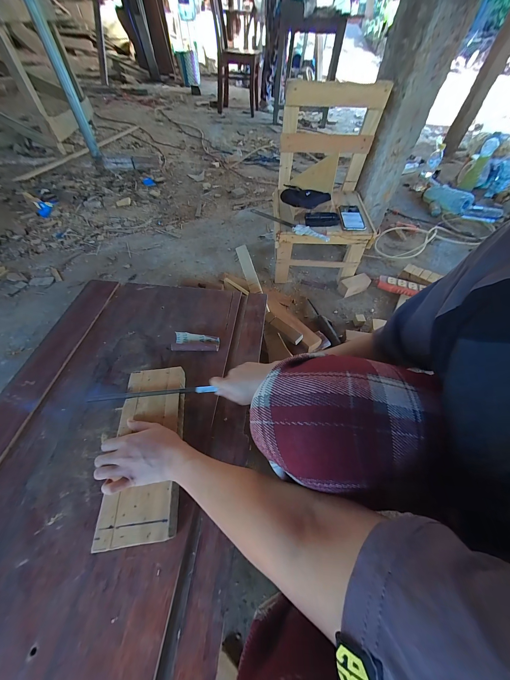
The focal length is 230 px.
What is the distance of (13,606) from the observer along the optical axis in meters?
0.312

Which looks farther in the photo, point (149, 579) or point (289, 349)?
point (289, 349)

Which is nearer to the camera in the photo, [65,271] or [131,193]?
[65,271]

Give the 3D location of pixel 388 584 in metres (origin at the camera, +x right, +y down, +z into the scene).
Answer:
(0.066, 0.122, 0.116)

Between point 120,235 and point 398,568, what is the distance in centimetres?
144.9

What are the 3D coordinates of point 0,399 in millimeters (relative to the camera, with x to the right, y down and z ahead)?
(-528, 123, 486)

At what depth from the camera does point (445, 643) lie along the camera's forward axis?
9.4 centimetres

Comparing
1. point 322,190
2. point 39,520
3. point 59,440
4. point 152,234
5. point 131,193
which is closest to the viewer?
point 39,520

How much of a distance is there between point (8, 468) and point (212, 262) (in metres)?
0.885

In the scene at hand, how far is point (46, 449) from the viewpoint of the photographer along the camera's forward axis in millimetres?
426

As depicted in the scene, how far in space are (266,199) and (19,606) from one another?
5.501 ft

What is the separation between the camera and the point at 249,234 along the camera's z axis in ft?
3.805

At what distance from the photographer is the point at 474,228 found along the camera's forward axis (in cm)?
122.2

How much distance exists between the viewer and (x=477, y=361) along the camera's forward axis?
21.3 cm

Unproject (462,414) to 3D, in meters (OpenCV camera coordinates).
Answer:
(0.188, 0.068, 0.212)

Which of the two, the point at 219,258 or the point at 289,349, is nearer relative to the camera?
the point at 289,349

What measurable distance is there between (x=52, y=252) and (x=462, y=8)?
1611 mm

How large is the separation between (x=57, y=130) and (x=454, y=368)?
9.245 ft

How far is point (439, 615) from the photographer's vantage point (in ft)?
0.329

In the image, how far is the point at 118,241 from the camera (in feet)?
3.724

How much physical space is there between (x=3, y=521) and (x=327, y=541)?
516 millimetres

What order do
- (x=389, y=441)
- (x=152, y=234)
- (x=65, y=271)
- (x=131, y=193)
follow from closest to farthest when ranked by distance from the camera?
(x=389, y=441) < (x=65, y=271) < (x=152, y=234) < (x=131, y=193)

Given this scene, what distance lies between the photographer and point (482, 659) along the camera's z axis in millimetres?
86
